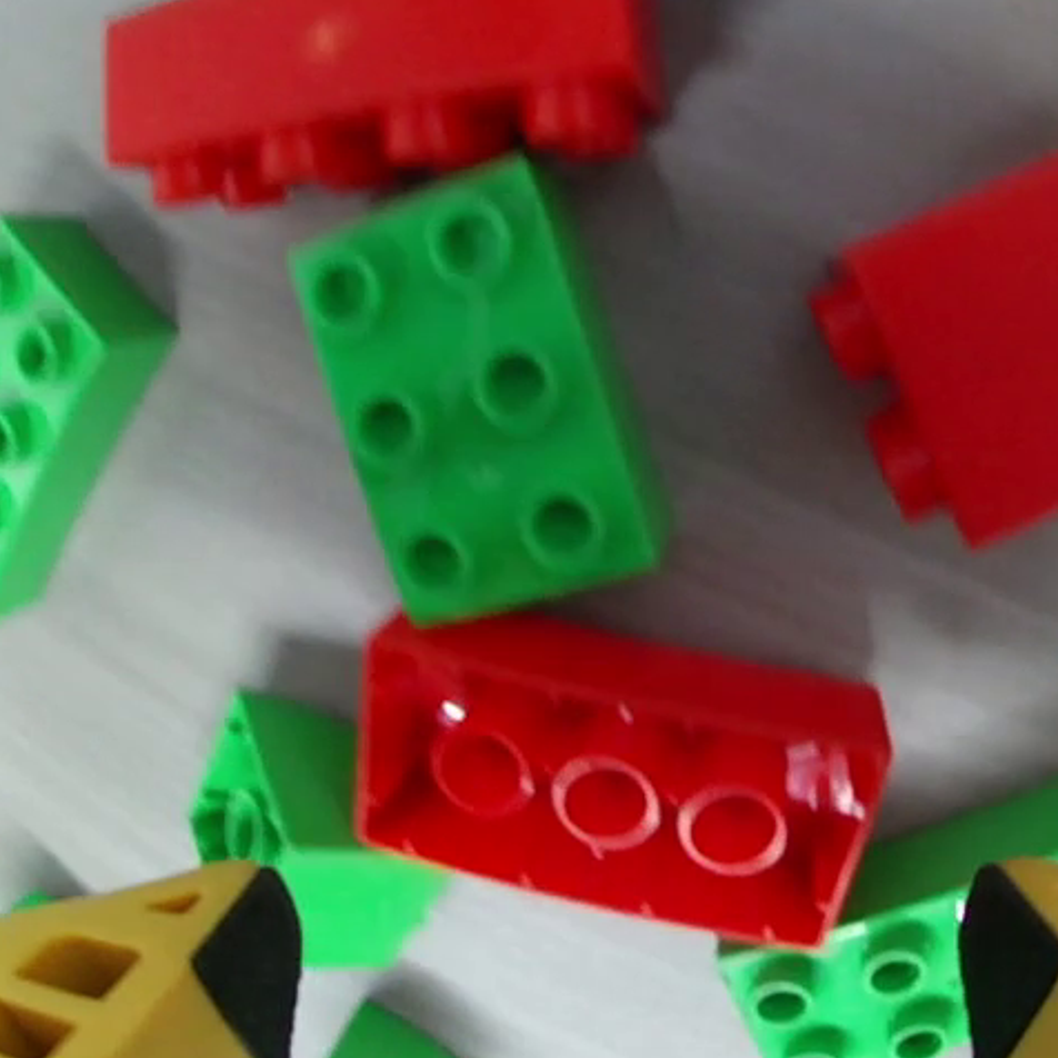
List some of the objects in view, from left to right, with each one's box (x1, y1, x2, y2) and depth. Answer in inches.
- green toy brick: [191, 693, 447, 969], 4.5 in
- green toy brick: [291, 158, 669, 625], 3.9 in
- red toy brick: [356, 613, 891, 947], 4.2 in

